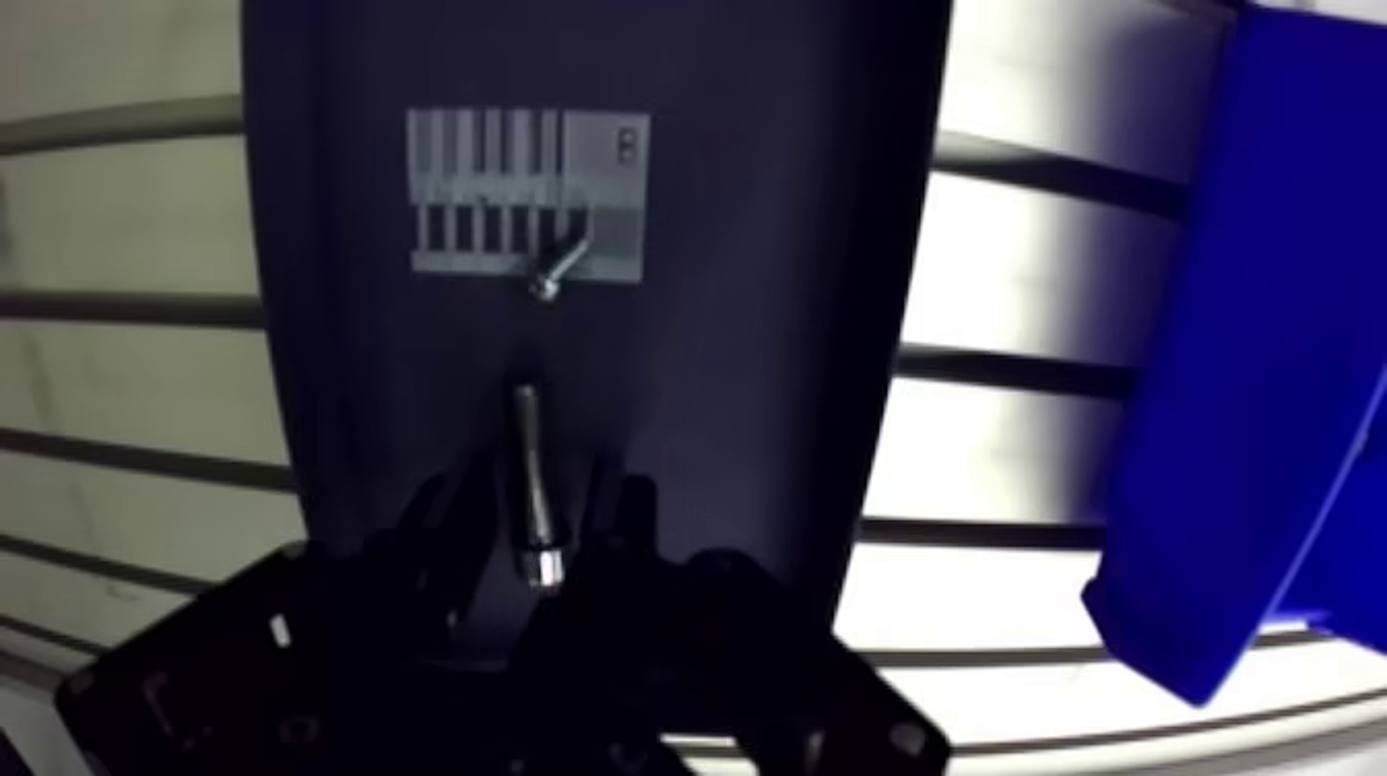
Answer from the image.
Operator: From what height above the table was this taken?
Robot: The lens's height over the table is 6.4 inches.
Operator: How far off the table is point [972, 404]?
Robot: Relative to the table, the height of point [972, 404] is 0.0 inches.
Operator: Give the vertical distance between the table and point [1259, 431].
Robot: Measured up from the table, point [1259, 431] is at 2.0 inches.
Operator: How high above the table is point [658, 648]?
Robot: Point [658, 648] is 2.8 inches above the table.
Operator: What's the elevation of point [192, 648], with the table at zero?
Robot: Relative to the table, the height of point [192, 648] is 3.7 inches.
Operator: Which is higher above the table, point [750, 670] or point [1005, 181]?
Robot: The one that's higher is point [750, 670].
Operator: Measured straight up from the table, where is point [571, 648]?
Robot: Point [571, 648] is 3.5 inches above the table.
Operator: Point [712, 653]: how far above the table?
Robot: Measured up from the table, point [712, 653] is at 3.1 inches.
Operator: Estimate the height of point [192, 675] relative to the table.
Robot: Relative to the table, the height of point [192, 675] is 3.8 inches.
